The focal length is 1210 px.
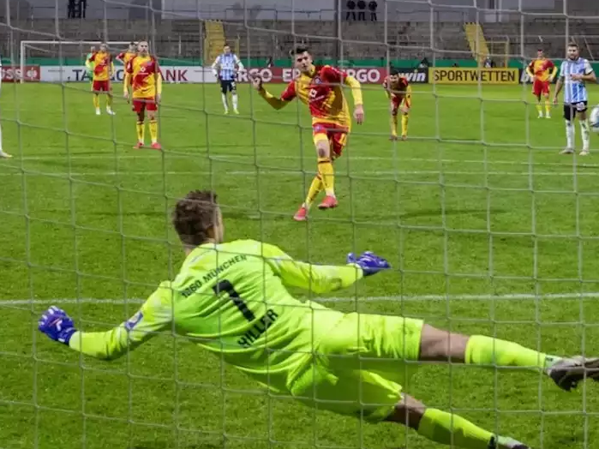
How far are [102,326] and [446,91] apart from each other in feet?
12.0

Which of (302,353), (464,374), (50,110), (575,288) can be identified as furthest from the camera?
(50,110)

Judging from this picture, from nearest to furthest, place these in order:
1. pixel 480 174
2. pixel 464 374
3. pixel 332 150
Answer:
pixel 464 374
pixel 332 150
pixel 480 174

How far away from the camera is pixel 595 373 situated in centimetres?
479

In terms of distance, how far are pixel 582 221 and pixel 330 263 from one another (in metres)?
3.32

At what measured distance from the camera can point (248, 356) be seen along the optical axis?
5.18 meters

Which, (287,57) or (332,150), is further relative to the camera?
(332,150)

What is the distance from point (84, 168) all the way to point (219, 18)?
1046 cm

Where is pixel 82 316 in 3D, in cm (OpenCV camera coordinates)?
(-144, 61, 814)

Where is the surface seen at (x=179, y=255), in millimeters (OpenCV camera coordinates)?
(-1008, 264, 10287)

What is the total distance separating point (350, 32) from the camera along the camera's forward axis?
9.08m

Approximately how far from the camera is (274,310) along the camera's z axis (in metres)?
5.11

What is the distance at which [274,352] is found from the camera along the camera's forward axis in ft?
16.8

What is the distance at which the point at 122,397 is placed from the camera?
6.48 m

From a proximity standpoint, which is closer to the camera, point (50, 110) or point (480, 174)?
point (480, 174)

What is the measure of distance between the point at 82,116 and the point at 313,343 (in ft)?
72.8

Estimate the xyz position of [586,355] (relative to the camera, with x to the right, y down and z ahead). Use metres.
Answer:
(1.67, 0.76, 7.01)

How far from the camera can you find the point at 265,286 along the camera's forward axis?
5.12m

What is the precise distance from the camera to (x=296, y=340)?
5.09 meters

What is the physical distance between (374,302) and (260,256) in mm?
3276

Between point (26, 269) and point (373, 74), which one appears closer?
point (26, 269)

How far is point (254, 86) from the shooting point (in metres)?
10.5

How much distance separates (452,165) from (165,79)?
15.2 feet
